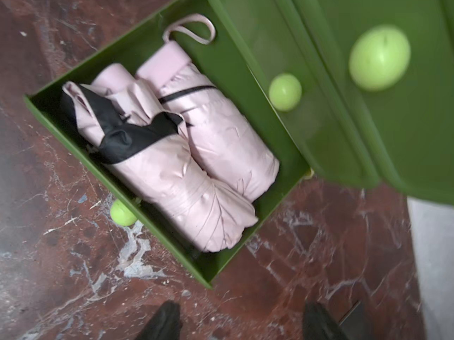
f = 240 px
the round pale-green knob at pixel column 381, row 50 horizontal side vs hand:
right
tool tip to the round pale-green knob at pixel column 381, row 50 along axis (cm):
5
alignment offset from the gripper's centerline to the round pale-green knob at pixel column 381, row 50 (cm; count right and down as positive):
(6, -9)
